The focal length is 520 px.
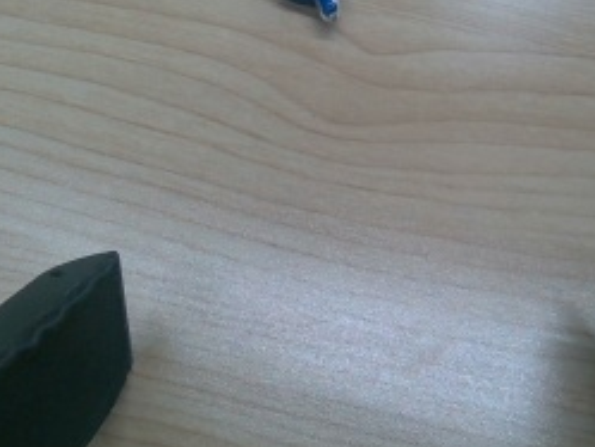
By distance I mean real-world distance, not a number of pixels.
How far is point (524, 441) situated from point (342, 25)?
0.11 meters

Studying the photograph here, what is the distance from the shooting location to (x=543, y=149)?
12.0cm

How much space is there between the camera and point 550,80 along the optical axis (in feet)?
0.42

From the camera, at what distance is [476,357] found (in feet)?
0.32

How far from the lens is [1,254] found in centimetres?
11.4

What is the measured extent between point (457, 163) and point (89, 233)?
0.276 ft

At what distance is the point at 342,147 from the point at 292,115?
0.050 ft

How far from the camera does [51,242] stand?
115mm

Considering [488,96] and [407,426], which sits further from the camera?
[488,96]

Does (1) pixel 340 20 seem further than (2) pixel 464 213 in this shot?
Yes

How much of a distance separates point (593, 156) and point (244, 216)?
0.08 m

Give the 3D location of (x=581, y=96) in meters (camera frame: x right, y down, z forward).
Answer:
(0.071, -0.032, 0.126)

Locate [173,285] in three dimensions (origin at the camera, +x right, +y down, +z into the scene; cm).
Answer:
(-2.6, 1.3, 10.9)

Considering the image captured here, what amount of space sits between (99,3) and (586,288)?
0.14m

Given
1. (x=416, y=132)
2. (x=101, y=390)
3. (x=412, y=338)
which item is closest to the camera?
(x=101, y=390)

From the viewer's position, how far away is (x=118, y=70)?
0.452 feet

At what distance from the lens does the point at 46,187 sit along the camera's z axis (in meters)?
0.12

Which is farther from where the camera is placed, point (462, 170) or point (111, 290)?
point (462, 170)

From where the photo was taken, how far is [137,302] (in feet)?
0.35

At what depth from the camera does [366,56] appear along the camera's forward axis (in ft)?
0.45

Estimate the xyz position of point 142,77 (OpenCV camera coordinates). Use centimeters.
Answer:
(-3.9, -3.7, 13.6)

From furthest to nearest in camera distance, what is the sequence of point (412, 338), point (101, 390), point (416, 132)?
point (416, 132) > point (412, 338) > point (101, 390)
